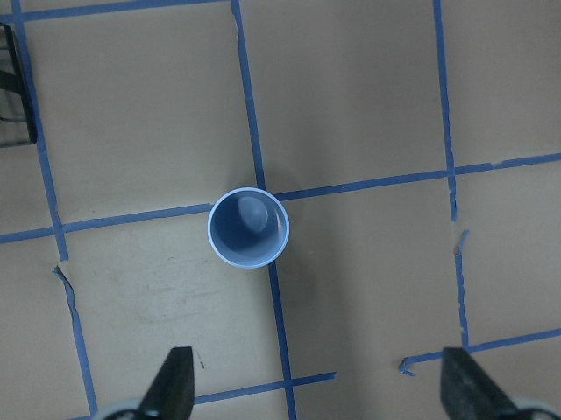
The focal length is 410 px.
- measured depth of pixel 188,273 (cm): 49.3
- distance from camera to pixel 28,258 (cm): 47.1
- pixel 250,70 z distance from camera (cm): 47.7
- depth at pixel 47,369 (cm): 48.6
